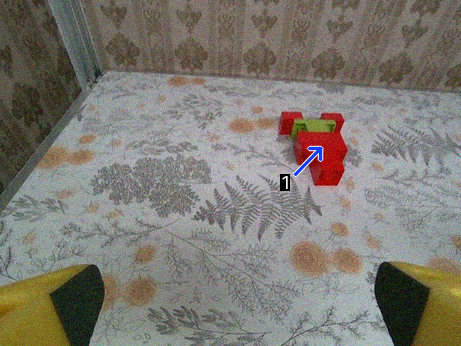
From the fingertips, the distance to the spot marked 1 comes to 0.314 meters.
